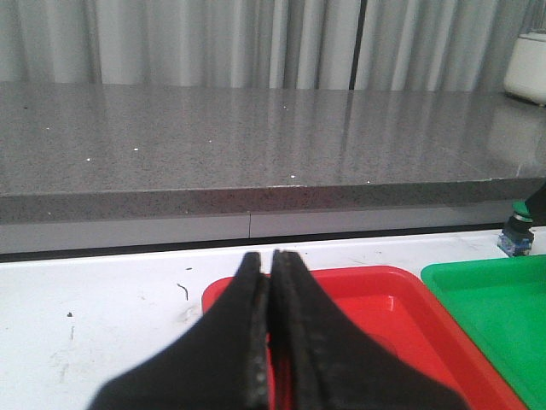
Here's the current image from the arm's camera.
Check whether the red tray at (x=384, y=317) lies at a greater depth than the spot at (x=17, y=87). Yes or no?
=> No
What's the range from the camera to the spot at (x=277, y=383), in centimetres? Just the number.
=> 9.3
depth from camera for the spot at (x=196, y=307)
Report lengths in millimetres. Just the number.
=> 495
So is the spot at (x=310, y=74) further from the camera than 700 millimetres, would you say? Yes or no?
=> Yes
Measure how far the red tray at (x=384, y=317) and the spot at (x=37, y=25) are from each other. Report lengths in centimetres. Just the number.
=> 105.9
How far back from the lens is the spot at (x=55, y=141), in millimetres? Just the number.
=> 701
